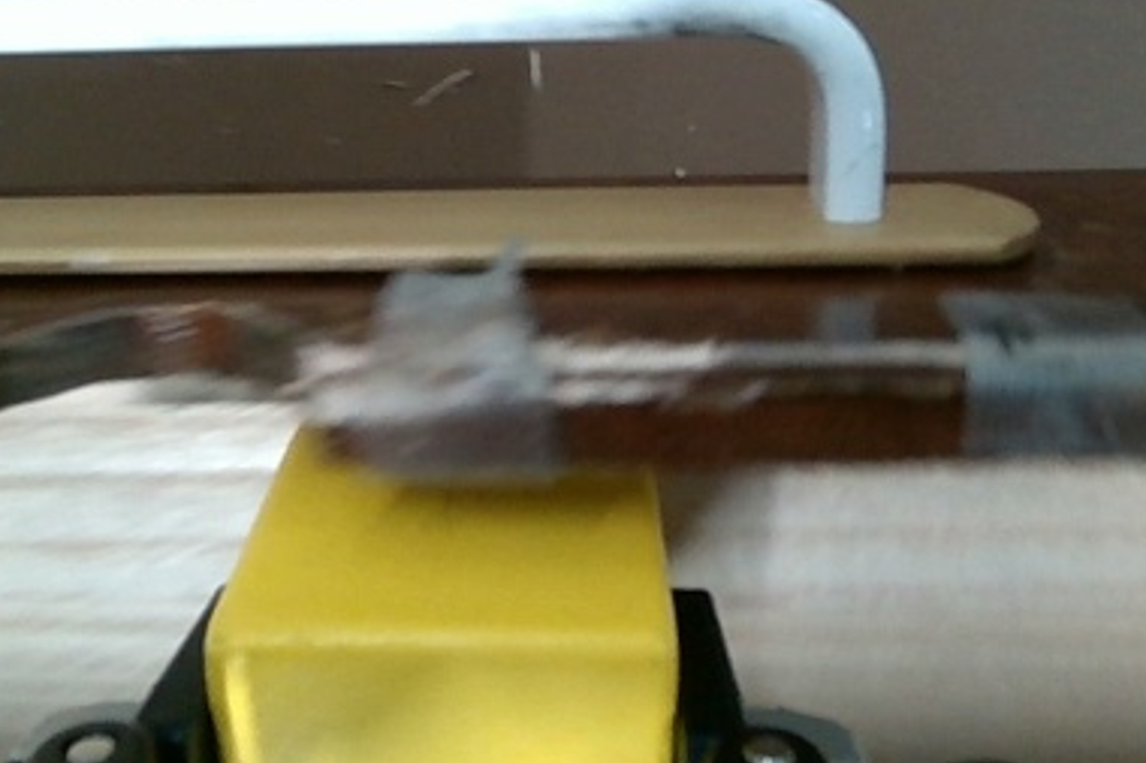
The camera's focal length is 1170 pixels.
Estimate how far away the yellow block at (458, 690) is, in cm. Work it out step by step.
Physical size ≈ 4.8 cm
Edges: (209, 690), (677, 690)
Apparent size = 677 − 209 = 468 px
Depth = focal length × physical size / apparent size = 1170 × 4.8 / 468 = 12.0 cm
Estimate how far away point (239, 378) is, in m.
0.13
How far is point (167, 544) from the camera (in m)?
0.20
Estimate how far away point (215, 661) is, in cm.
11.9
